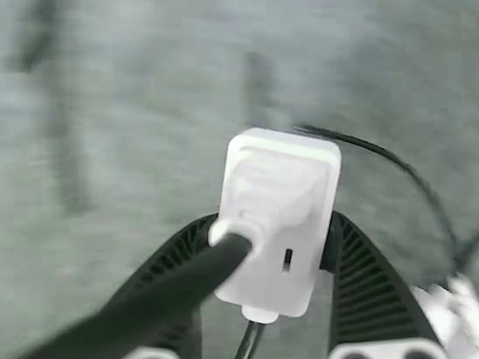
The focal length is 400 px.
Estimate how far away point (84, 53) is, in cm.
17.8
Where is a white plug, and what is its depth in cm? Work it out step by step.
Pixel: (281, 176)
Edge pixels: (249, 318), (290, 134)
Size in pixels = sqrt((290 - 249)**2 + (318 - 134)**2) = 189 px
Real size ~ 5.6 cm
Depth = focal length * real size / size in pixels = 400 * 5.6 / 189 = 11.9 cm
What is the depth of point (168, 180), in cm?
19.6
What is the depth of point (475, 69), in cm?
20.1
